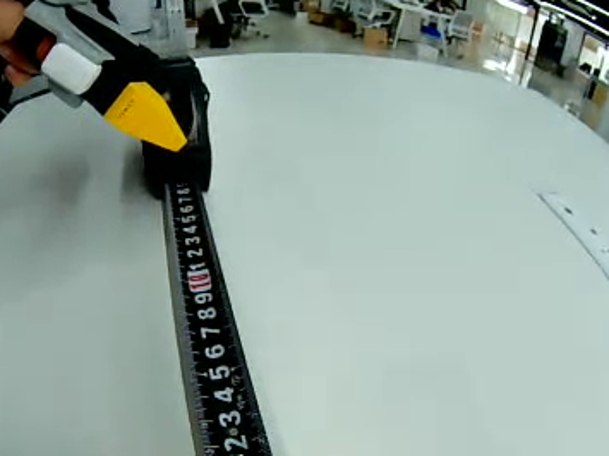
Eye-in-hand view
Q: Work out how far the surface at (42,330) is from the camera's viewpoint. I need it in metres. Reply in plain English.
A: The camera sees the surface at (42,330) at a depth of 0.145 meters.
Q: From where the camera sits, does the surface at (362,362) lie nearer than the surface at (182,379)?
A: no
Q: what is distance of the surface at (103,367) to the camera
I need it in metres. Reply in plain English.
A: Relative to the camera, the surface at (103,367) sits at a depth of 0.136 meters.
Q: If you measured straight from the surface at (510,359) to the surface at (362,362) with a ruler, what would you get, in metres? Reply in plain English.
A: Measured point to point, the surface at (510,359) and the surface at (362,362) are 0.087 meters apart.
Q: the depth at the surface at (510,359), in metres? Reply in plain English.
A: The picture puts the surface at (510,359) at a depth of 0.164 meters.
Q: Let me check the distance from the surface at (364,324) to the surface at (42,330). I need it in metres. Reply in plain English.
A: The surface at (364,324) and the surface at (42,330) are 0.165 meters apart.
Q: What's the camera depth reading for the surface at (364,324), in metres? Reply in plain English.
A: The distance between the camera and the surface at (364,324) comes out to 0.171 meters.
